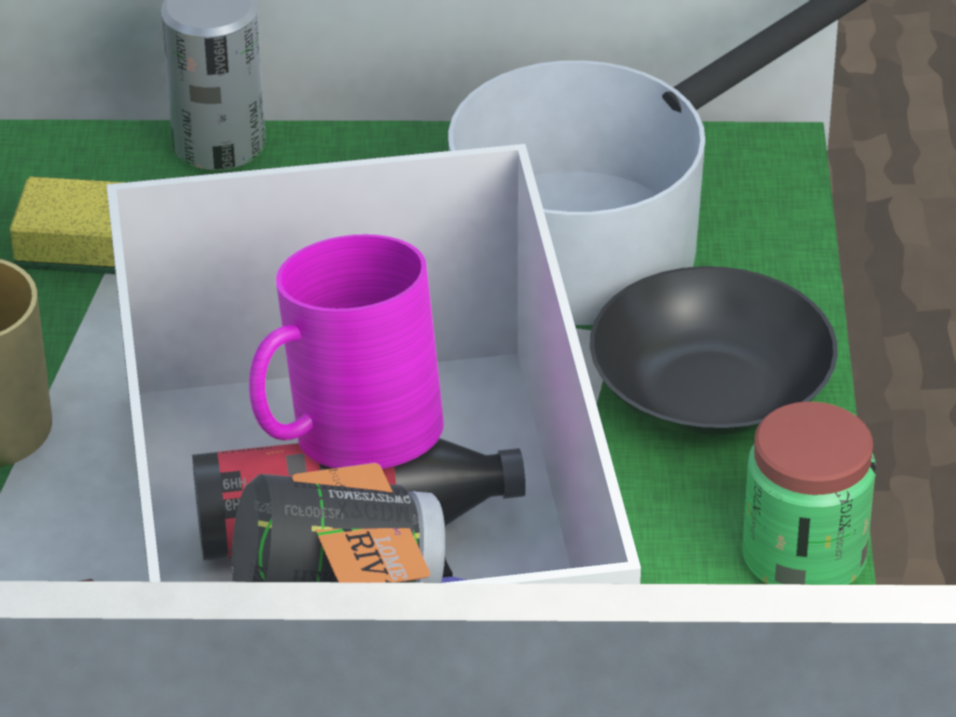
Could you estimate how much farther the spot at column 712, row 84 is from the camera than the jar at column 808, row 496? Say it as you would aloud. Twenty-nine centimetres
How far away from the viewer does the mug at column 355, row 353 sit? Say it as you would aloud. One hundred eighty-nine centimetres
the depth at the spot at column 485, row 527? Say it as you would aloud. Two hundred centimetres
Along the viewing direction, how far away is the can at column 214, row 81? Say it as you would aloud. Two hundred twenty-two centimetres
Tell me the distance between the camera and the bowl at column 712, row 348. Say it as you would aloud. Two hundred thirteen centimetres
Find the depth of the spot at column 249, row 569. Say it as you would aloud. One hundred eighty-two centimetres
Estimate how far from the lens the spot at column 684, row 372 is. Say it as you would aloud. Two hundred eleven centimetres
